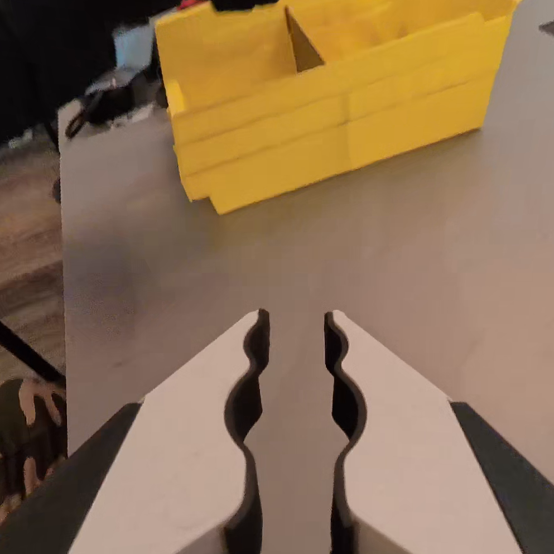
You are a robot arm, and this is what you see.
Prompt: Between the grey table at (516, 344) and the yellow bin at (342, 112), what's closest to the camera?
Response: grey table

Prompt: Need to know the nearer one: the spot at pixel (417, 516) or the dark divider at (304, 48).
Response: spot at pixel (417, 516)

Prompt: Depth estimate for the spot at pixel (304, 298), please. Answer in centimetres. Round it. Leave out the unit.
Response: 35

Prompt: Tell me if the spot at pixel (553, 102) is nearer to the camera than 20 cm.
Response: No.

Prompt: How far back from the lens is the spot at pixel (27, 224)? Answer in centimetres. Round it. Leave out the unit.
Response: 190

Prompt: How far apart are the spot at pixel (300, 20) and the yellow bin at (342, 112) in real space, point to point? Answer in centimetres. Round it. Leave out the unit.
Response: 20

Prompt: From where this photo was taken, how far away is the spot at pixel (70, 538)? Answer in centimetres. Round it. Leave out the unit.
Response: 6

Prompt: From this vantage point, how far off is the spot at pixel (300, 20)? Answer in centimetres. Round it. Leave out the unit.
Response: 55

